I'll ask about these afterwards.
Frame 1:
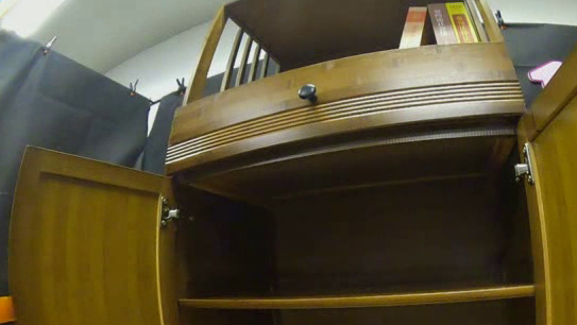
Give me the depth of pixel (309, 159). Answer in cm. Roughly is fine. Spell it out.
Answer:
Fifty-three centimetres
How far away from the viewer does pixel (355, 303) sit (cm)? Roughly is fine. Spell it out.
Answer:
Forty-one centimetres
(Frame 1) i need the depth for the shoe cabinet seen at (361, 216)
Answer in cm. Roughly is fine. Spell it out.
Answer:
Eighty-two centimetres
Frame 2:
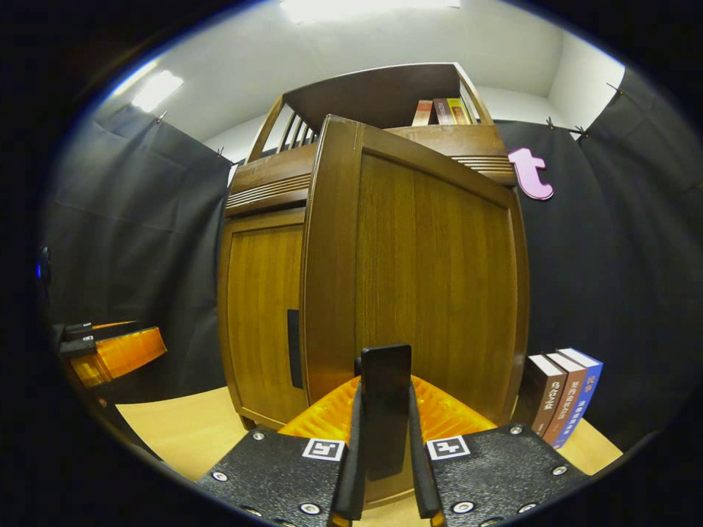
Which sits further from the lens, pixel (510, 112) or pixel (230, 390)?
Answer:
Pixel (510, 112)
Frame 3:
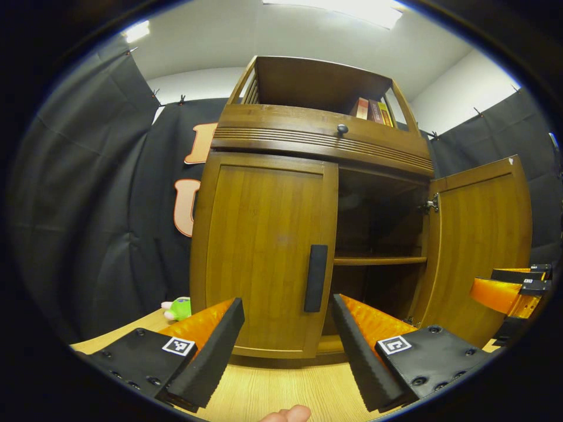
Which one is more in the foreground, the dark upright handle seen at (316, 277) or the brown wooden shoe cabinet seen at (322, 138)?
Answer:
The dark upright handle
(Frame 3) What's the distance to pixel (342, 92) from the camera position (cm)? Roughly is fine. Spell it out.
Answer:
Seventy centimetres
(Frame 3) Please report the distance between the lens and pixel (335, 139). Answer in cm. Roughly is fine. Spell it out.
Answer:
Thirty-nine centimetres
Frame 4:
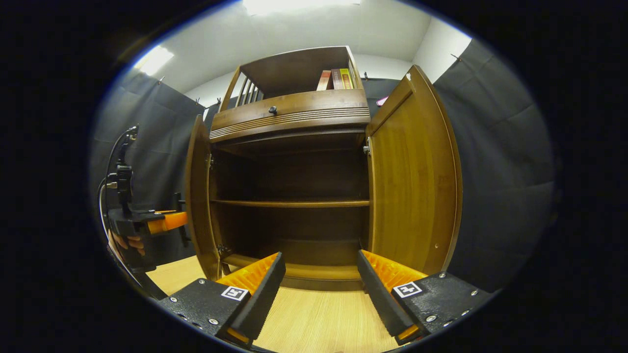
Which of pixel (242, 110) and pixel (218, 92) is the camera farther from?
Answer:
Pixel (218, 92)
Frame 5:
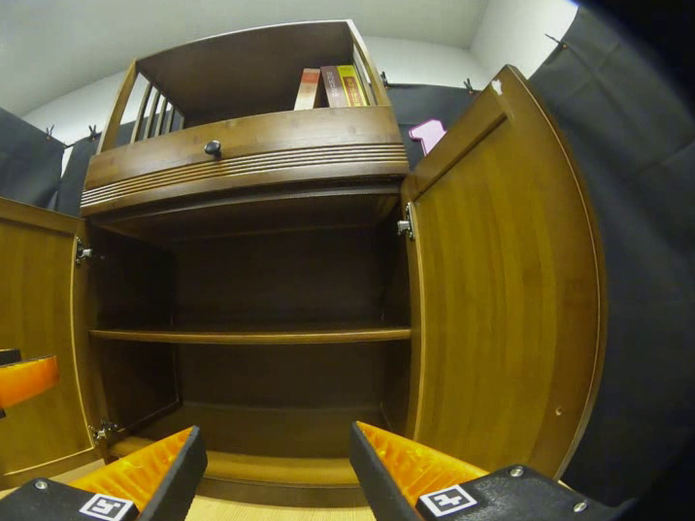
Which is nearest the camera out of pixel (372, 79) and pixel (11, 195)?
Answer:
Pixel (372, 79)
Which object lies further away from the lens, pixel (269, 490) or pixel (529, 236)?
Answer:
Pixel (269, 490)
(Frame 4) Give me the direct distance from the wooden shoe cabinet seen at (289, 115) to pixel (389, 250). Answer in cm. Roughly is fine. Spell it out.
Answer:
Fifty centimetres
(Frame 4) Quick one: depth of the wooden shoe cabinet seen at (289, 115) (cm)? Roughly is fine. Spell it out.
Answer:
Forty-six centimetres
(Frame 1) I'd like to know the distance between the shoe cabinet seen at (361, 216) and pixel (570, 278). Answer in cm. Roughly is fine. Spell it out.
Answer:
Sixty centimetres
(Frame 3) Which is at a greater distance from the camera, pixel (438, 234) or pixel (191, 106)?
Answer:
Pixel (191, 106)
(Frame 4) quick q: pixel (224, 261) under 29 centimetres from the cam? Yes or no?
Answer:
No
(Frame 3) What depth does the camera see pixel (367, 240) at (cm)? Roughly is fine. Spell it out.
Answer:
Seventy-two centimetres
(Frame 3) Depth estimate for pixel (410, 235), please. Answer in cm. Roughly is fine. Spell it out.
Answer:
Forty-five centimetres
